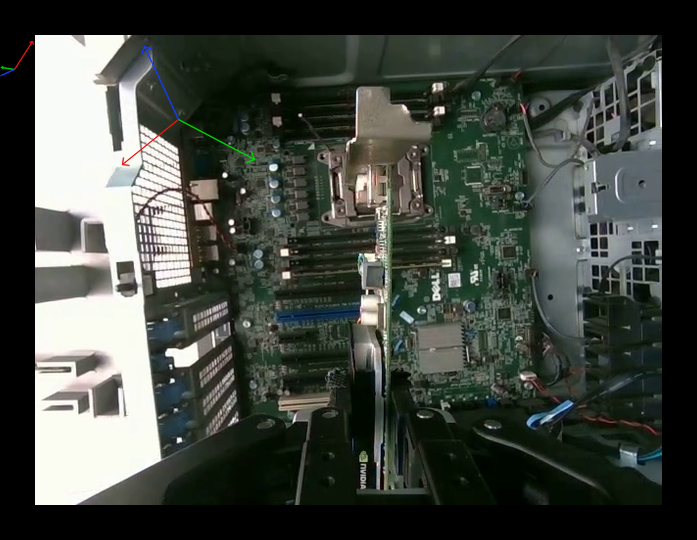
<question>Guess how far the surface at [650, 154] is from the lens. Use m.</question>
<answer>approximately 0.281 metres</answer>
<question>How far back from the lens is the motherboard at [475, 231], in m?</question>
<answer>approximately 0.361 metres</answer>
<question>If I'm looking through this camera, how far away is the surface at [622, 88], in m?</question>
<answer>approximately 0.275 metres</answer>
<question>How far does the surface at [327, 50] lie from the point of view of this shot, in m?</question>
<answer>approximately 0.299 metres</answer>
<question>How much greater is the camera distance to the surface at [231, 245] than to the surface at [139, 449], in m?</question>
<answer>approximately 0.131 metres</answer>
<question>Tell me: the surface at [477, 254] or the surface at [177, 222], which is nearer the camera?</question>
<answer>the surface at [177, 222]</answer>
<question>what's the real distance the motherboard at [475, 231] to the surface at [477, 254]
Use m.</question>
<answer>approximately 0.022 metres</answer>
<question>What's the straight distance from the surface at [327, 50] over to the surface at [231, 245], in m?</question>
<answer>approximately 0.180 metres</answer>
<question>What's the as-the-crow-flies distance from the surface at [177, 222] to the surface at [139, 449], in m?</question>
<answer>approximately 0.167 metres</answer>
